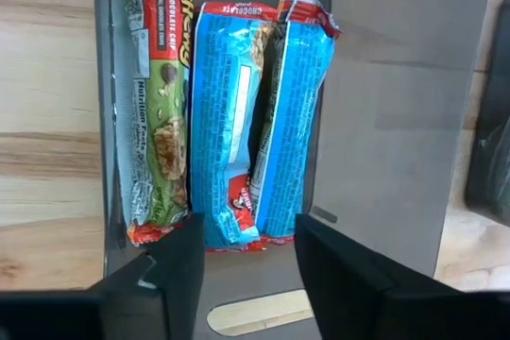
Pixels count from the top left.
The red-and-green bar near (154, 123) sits 0.062 meters from the gripper's fingertips.
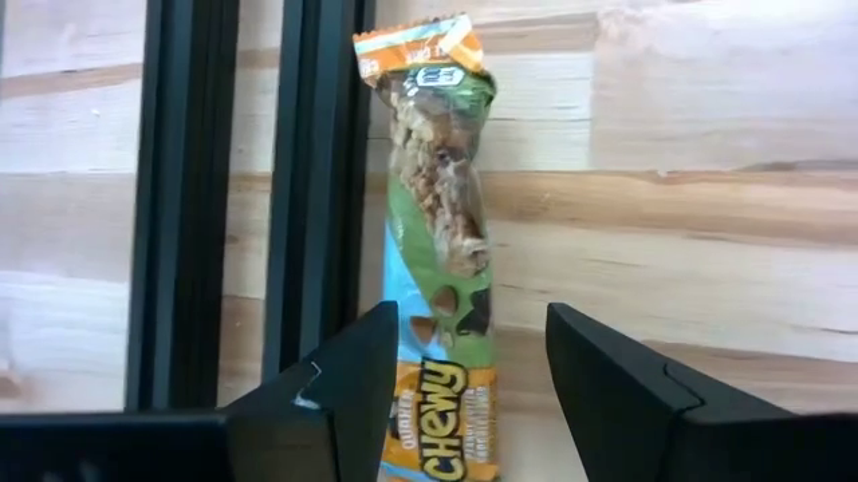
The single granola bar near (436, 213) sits 0.028 meters from the gripper's fingertips.
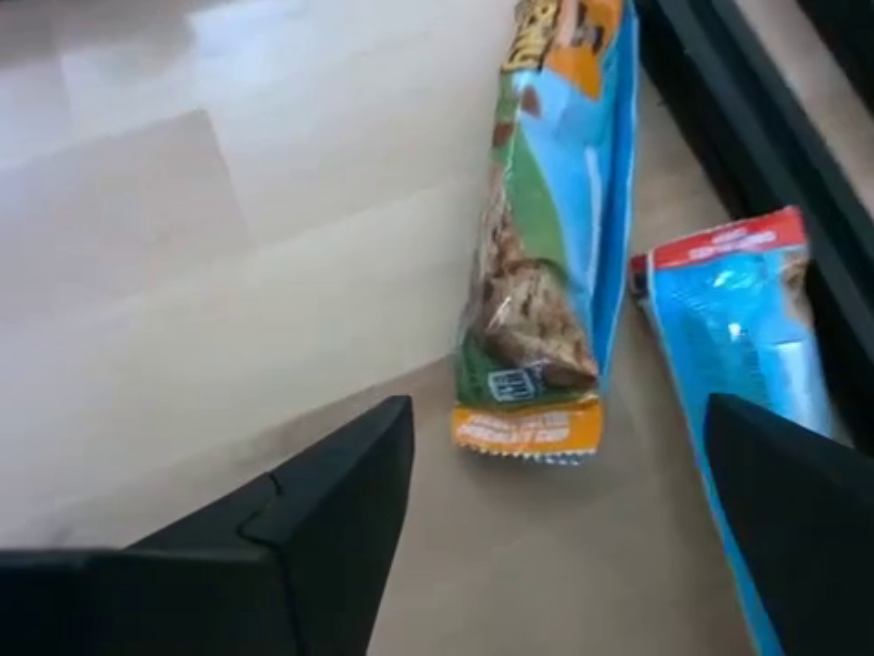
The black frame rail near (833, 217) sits 0.081 meters from the gripper's fingertips.
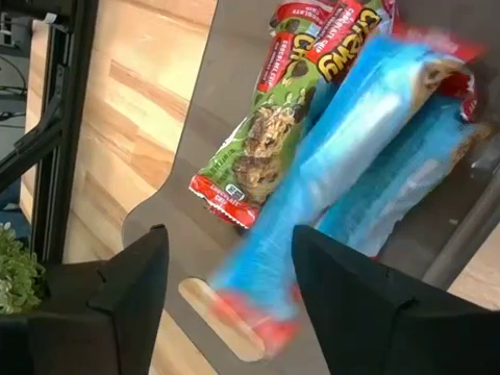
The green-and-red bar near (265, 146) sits 0.067 meters from the gripper's fingertips.
